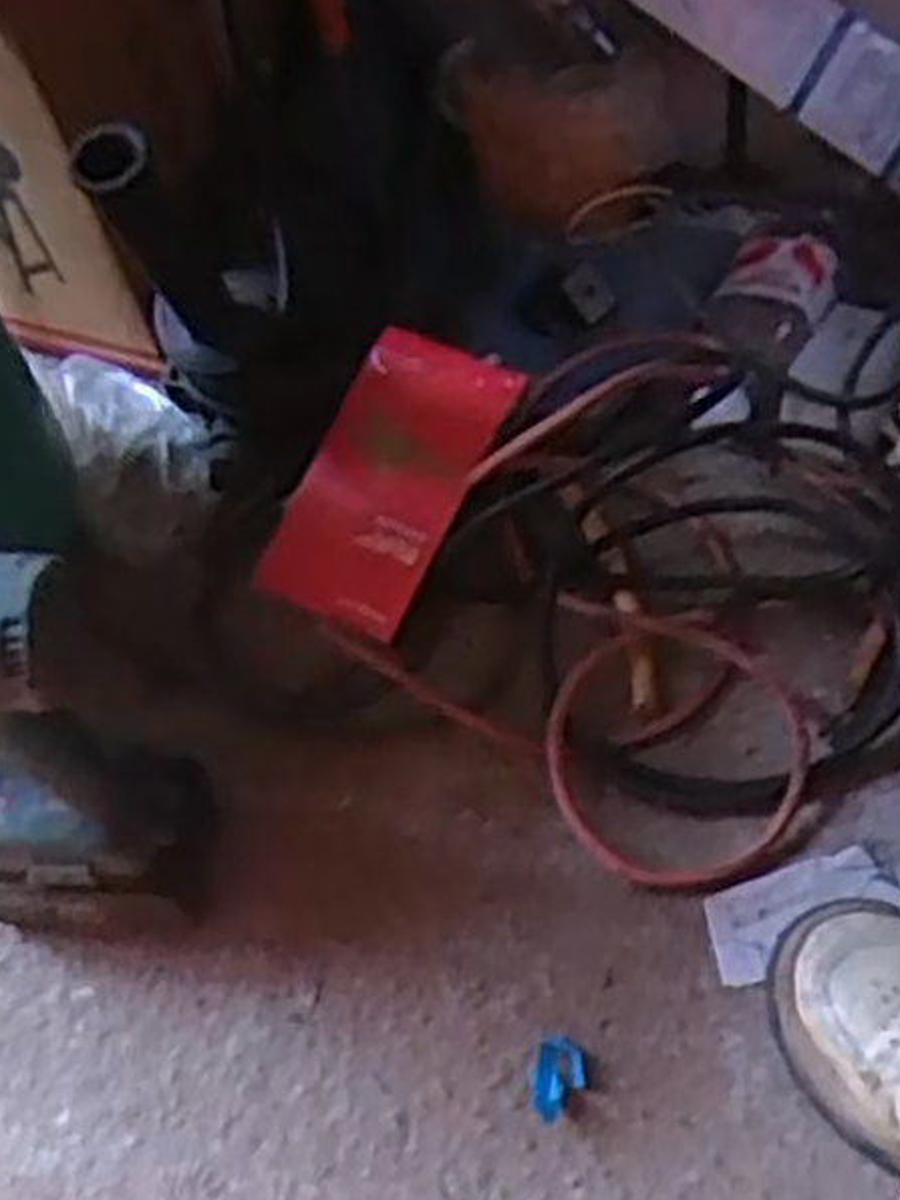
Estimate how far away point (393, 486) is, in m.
0.79
